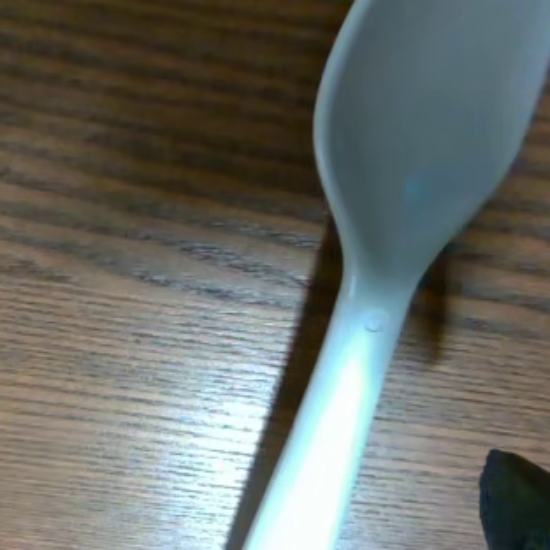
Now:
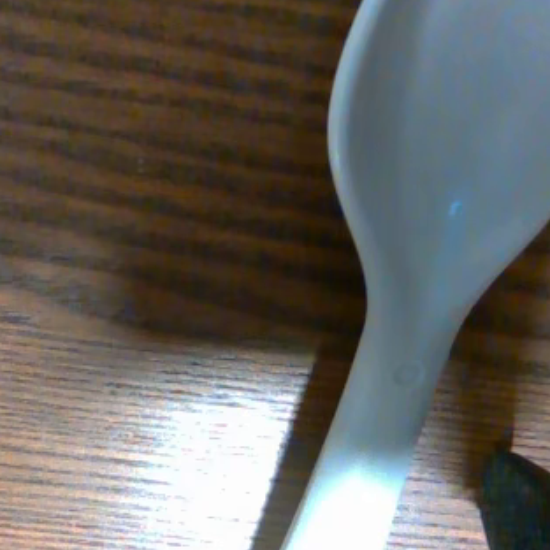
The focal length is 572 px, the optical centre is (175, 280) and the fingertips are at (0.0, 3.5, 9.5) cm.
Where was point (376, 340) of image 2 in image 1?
[351, 295]
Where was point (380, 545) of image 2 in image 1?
[353, 470]
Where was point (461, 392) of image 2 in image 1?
[424, 345]
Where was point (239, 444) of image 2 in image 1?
[239, 387]
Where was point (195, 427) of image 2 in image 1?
[204, 372]
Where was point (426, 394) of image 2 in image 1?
[391, 338]
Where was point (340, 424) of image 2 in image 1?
[320, 368]
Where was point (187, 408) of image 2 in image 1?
[197, 355]
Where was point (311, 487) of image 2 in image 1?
[296, 424]
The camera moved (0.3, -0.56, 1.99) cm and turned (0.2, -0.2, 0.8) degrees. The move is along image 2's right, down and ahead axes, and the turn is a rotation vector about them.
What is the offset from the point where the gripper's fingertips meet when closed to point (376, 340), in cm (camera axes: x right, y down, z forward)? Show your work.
Same point in image 1: (351, 295)
Lens distortion: small
Without the rotation = (351, 295) rotated by (-0.2, 0.2, -0.8) degrees = (353, 295)
Disparity in y = 295 - 340 = -45 px
Pixels from centre = 295 - 280 = 15 px
Depth = (focal length × move down - pixels from centre × move ahead) / disparity = (572 × (-0.56) - 15 × 1.99) / (-45) = (-320.32 - 29.85) / (-45) = -350.17 / (-45) = 7.8 cm
Right of the camera = (x - centre x) × depth / focal length = (376 - 175) × 7.8 / 572 = 2.7 cm
Down from the camera = (y - centre y) × depth / focal length = (340 - 280) × 7.8 / 572 = 0.8 cm
From the fingertips = (right, down, depth) - fingertips = (2.7, 0.8, 7.8) - (0.0, 3.5, 9.5) = (2.7, -2.7, -1.7) cm
Would the fingertips close on that exact spot? no
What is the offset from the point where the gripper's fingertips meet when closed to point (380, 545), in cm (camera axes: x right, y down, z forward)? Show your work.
Same point in image 1: (353, 470)
Lens distortion: small
Without the rotation = (353, 470) rotated by (-0.2, 0.2, -0.8) degrees = (358, 470)
Disparity in y = 470 - 545 = -75 px
Pixels from centre = 470 - 280 = 190 px
Depth = (focal length × move down - pixels from centre × move ahead) / disparity = (572 × (-0.56) - 190 × 1.99) / (-75) = (-320.32 - 378.1) / (-75) = -698.42 / (-75) = 9.3 cm
Right of the camera = (x - centre x) × depth / focal length = (380 - 175) × 9.3 / 572 = 3.3 cm
Down from the camera = (y - centre y) × depth / focal length = (545 - 280) × 9.3 / 572 = 4.3 cm
From the fingertips = (right, down, depth) - fingertips = (3.3, 4.3, 9.3) - (0.0, 3.5, 9.5) = (3.3, 0.8, -0.2) cm
Would the fingertips close on that exact spot? maybe
